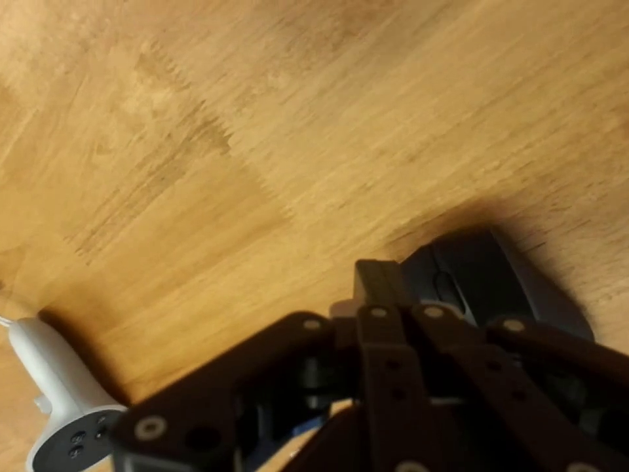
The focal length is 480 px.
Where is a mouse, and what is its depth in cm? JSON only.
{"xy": [486, 278], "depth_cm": 19.4}
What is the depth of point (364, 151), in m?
0.209
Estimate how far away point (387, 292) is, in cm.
14.2
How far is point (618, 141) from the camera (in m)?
0.178
